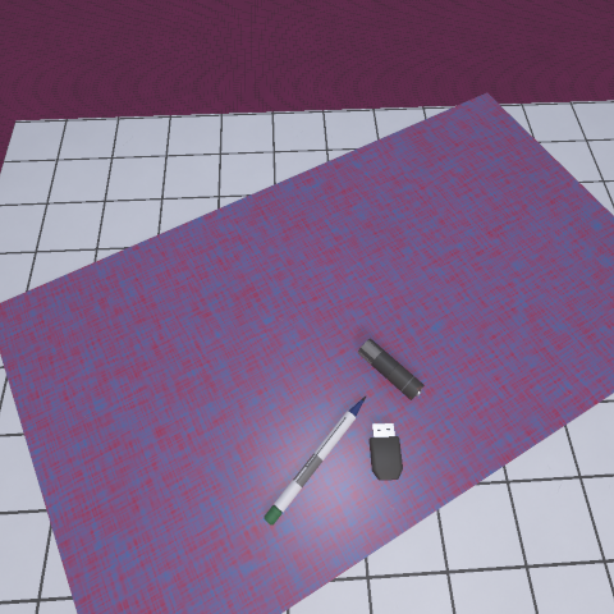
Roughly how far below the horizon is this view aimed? ~64 deg
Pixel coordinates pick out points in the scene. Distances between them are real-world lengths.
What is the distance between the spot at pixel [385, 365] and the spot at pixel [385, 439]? ~5.0 cm
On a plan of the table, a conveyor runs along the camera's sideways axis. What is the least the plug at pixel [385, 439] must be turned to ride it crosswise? ~2 deg
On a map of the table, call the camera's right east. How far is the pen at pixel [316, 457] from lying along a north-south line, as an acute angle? ~40 deg
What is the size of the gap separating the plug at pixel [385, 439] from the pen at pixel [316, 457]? ~1.2 cm
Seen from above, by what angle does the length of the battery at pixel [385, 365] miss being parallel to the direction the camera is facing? ~45 deg
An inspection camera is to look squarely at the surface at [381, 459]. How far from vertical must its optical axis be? ~1 deg
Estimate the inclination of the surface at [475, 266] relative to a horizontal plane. ~0 deg
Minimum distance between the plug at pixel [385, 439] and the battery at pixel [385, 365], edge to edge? ~2.1 cm
